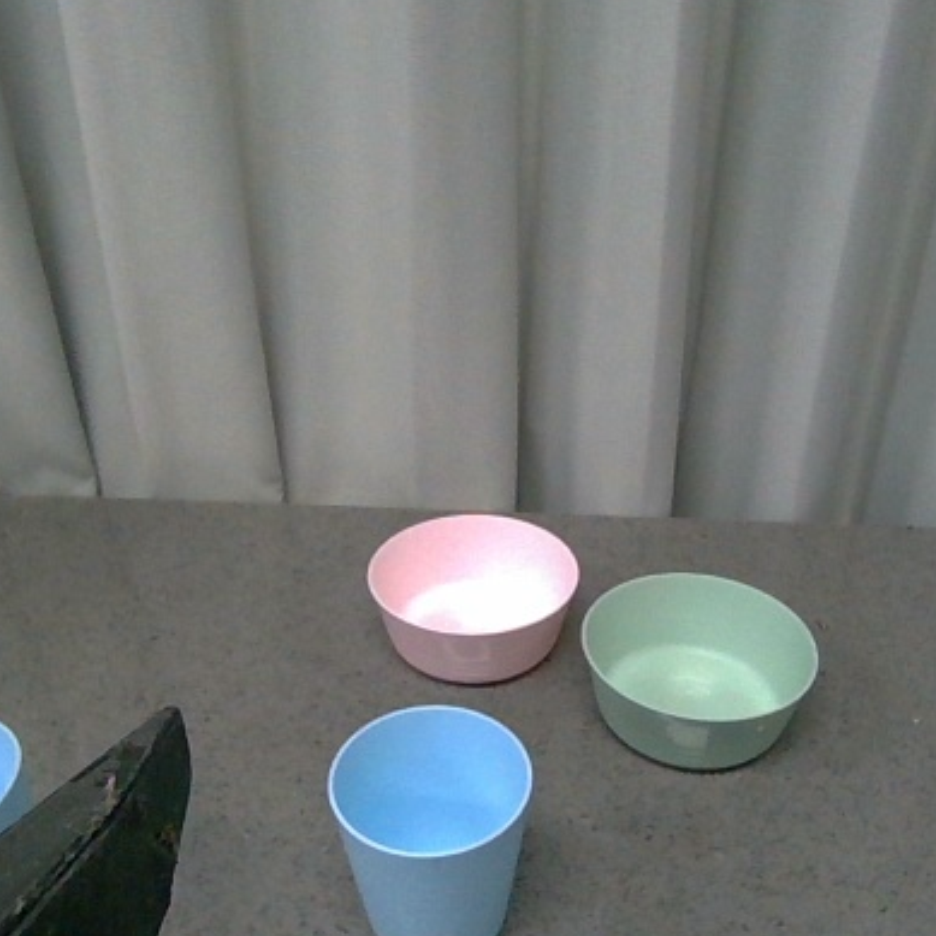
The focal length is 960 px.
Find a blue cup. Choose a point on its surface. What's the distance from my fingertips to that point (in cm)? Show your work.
Where the fingertips would meet: at (560, 734), depth ≈ 10.0 cm
Blue cup: at (431, 783), depth ≈ 41.2 cm
Forward = object depth − fingertip depth = 41.2 − 10.0 = 31.2 cm
Right of the fingertips ≈ -3.1 cm
Down from the fingertips ≈ 9.1 cm
Total distance = √(forward² + right² + down²) = √(31.2² + (-3.1)² + 9.1²) = 32.6 cm
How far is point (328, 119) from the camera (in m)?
0.57
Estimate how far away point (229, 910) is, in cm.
40.8
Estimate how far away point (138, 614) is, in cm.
59.3
